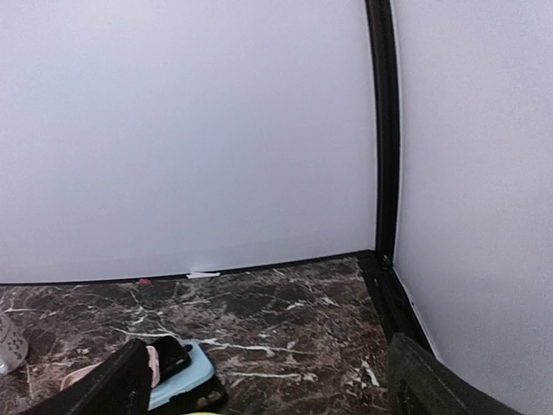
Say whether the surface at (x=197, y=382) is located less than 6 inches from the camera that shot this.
no
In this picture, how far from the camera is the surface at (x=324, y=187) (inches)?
18.7 inches
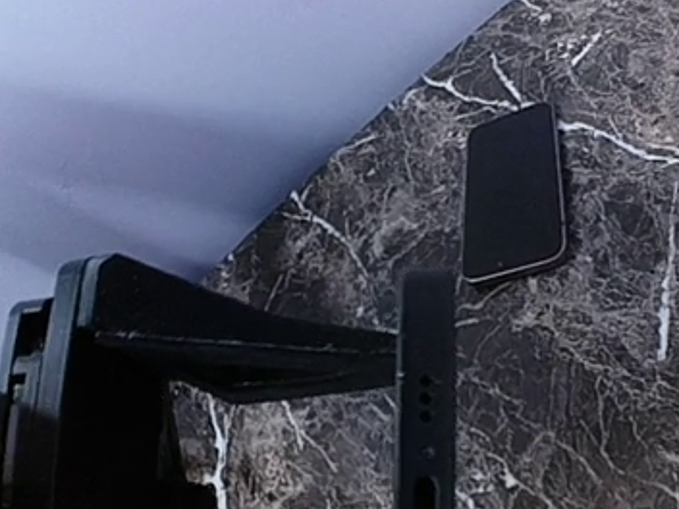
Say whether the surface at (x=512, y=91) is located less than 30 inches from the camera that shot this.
yes
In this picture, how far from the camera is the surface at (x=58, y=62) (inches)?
20.7 inches
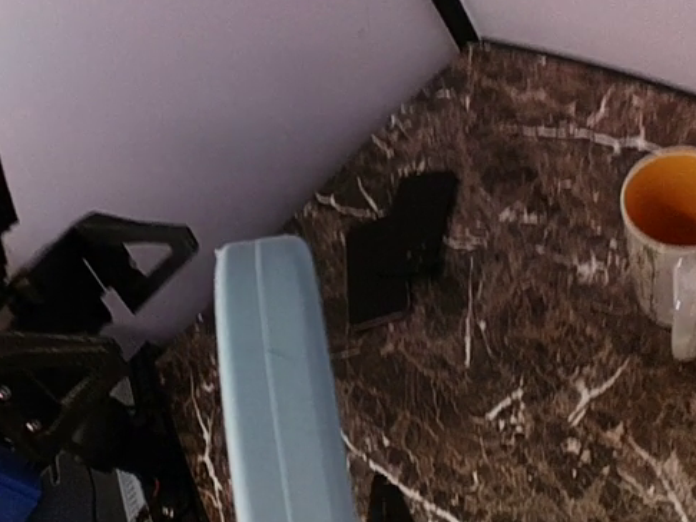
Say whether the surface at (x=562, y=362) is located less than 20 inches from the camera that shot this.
yes
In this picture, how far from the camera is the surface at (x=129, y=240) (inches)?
10.1 inches
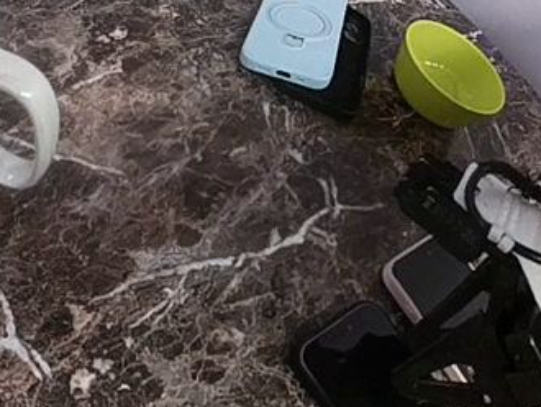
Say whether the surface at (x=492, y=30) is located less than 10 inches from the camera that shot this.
no
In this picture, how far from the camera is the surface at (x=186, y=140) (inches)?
14.9 inches
